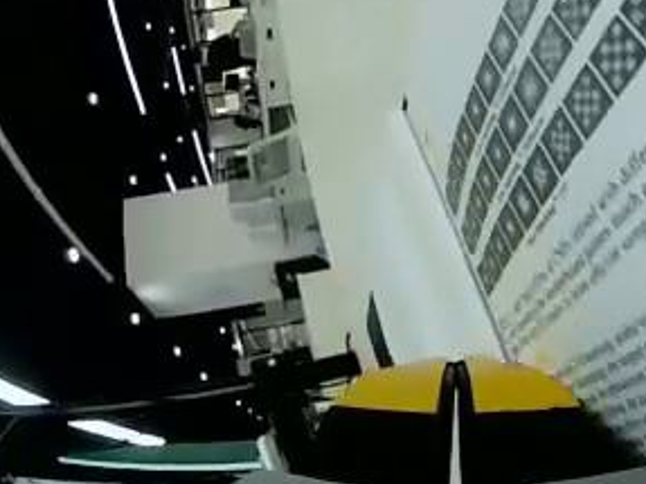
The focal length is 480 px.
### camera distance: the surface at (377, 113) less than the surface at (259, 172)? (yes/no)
Yes.

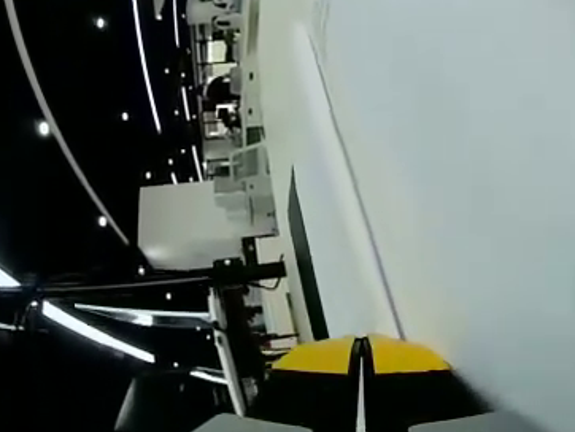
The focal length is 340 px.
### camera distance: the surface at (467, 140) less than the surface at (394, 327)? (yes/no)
Yes.

